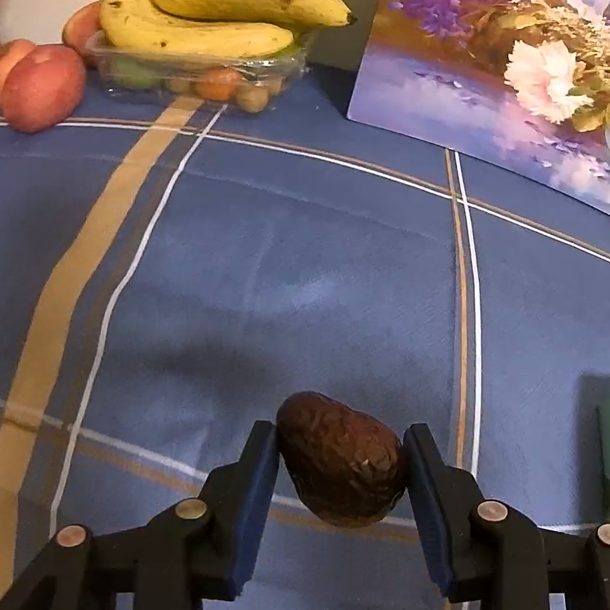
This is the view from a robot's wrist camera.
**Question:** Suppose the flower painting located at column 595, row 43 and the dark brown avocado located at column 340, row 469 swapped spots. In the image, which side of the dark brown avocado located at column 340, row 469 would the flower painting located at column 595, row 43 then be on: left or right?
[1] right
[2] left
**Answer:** [2] left

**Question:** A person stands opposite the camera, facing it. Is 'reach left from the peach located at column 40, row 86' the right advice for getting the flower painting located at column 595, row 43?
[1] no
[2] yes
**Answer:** [2] yes

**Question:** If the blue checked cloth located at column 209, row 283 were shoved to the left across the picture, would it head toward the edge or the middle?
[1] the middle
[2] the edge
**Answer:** [2] the edge

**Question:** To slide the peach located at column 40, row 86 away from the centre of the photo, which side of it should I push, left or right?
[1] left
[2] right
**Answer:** [2] right

